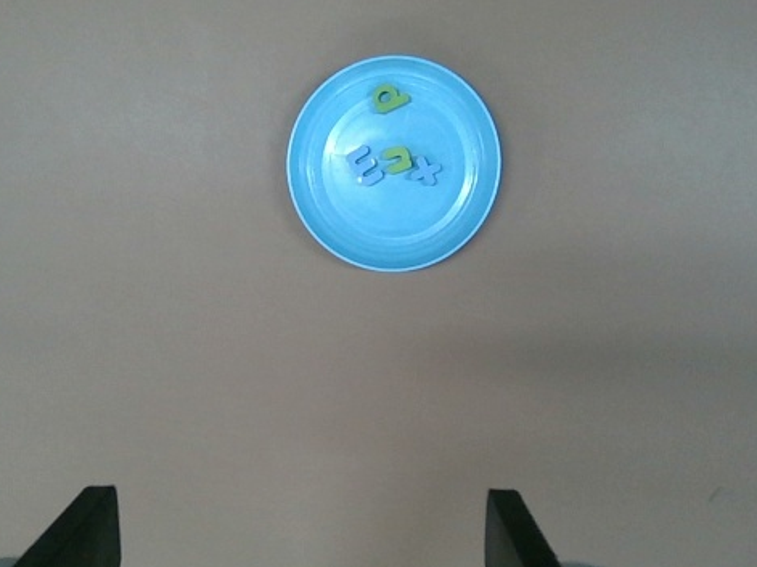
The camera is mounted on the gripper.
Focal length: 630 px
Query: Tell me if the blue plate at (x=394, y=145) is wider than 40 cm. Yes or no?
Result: no
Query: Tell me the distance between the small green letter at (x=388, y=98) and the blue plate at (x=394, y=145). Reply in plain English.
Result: In the real scene, the small green letter at (x=388, y=98) and the blue plate at (x=394, y=145) are separated by 4.4 cm, point to point.
